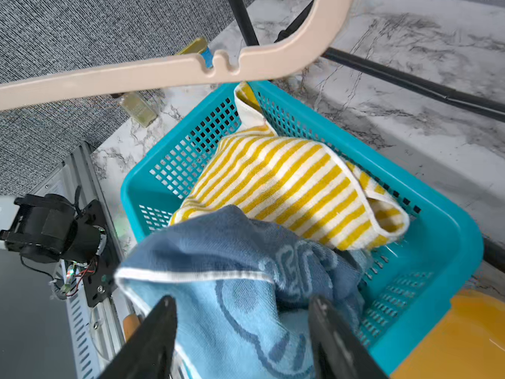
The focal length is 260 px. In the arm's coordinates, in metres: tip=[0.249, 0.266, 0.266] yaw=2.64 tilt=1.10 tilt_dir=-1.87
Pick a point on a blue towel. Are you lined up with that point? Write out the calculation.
Blue towel: pixel (234, 257)
Spot straight below the gripper: (324, 340)
Gap right in the picture ≈ -0.048 m
Gap up in the picture ≈ 0.049 m
Picture right, in the arm's axes = (cos(yaw), sin(yaw)) = (cos(2.64), sin(2.64)) = (-0.877, 0.481)
Picture up, in the arm's axes = (-sin(yaw), cos(yaw)) = (-0.481, -0.877)
Move = gap right × picture right + gap up × picture up = -0.048 × (-0.877, 0.481) + 0.049 × (-0.481, -0.877) = (0.019, -0.066) m
Goal = tip + move = (0.249, 0.266) + (0.019, -0.066) = (0.268, 0.200) m
Length of the move = √(0.019² + (-0.066)²) = 0.069 m
Lined up (within 0.02 m)? 0.069 ≥ 0.02, so no
